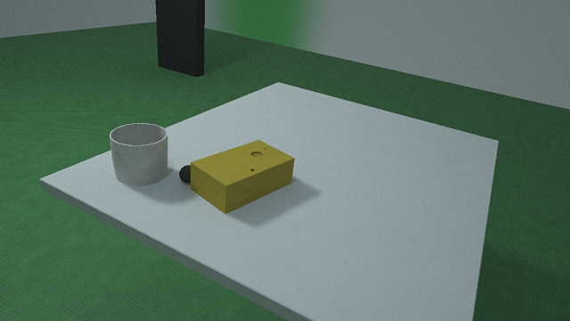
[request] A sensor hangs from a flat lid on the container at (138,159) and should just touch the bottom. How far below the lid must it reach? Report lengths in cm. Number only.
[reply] 9.8
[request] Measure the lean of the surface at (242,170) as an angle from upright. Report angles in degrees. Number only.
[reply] 90
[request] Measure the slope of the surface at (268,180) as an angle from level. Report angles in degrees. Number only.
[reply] 90
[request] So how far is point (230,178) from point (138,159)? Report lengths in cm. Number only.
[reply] 21.1
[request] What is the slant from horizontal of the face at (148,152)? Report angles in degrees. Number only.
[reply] 90
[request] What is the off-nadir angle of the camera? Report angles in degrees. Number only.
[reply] 63
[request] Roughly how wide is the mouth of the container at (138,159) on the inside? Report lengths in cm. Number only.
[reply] 11.8
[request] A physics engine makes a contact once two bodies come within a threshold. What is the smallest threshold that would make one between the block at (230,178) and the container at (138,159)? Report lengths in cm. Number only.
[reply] 7.4
